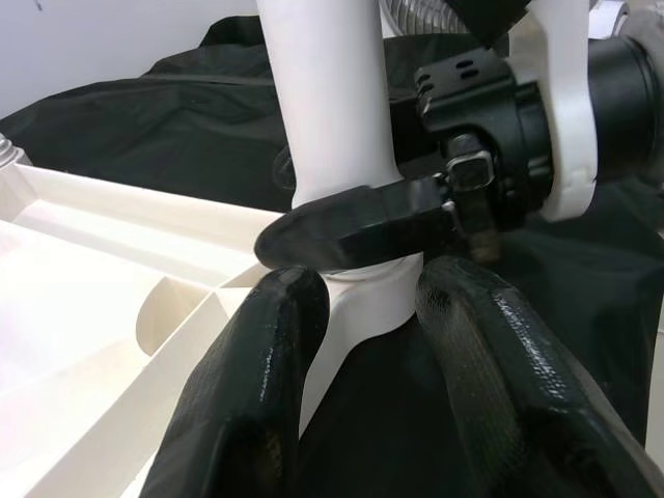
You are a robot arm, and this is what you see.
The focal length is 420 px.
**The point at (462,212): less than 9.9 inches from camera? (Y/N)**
Y

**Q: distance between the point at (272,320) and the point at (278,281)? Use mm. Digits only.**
15

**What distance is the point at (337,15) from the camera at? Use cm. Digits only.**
13.0

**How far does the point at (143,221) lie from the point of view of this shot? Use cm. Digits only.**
25.3

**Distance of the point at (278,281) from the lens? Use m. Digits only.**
0.084

